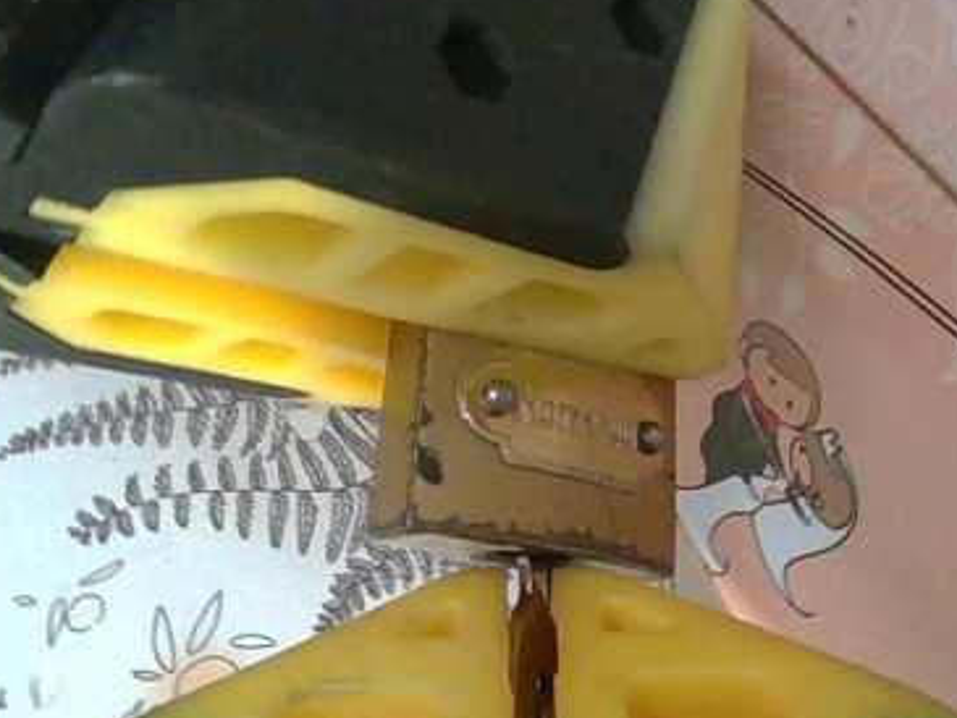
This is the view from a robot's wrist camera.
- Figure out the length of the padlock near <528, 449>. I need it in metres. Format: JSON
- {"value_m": 0.028}
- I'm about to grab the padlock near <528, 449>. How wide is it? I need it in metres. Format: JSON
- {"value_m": 0.017}
